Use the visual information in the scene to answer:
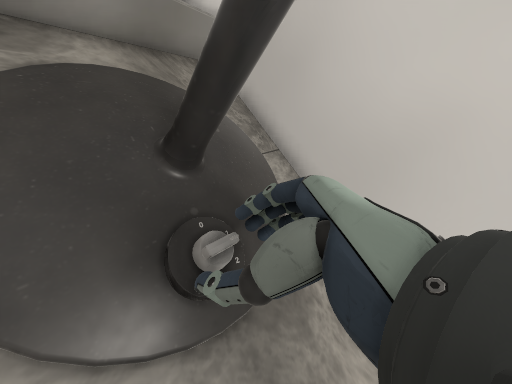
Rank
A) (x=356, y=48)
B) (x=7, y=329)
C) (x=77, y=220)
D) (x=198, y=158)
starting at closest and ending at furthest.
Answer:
1. (x=7, y=329)
2. (x=77, y=220)
3. (x=198, y=158)
4. (x=356, y=48)

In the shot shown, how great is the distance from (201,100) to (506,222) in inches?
14.66

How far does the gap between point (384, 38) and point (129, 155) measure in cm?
33.7

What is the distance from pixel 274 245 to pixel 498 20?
0.336 m

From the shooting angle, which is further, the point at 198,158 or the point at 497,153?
the point at 497,153

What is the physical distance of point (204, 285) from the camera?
4.46 inches

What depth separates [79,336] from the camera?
0.122 metres

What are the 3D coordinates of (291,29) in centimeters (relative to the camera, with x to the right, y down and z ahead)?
(5.8, -26.5, 33.0)

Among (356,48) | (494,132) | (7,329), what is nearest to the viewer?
(7,329)

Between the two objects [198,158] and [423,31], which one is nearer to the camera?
[198,158]

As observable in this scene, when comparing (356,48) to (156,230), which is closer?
(156,230)

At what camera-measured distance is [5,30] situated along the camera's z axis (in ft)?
0.696

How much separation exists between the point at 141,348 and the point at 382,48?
405 mm

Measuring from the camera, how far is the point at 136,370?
139 millimetres

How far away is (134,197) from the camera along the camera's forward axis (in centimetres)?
16.6

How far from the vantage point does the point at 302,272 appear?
0.077m

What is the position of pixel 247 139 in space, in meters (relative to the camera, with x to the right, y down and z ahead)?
(-0.014, -0.086, 0.333)

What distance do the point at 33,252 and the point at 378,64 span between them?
400mm

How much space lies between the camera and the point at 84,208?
14.7cm

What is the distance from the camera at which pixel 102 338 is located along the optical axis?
12.7 centimetres

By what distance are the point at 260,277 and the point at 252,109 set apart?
0.394 metres

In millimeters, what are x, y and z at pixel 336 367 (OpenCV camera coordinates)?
(91, 198, 228)

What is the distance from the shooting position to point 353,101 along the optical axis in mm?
306
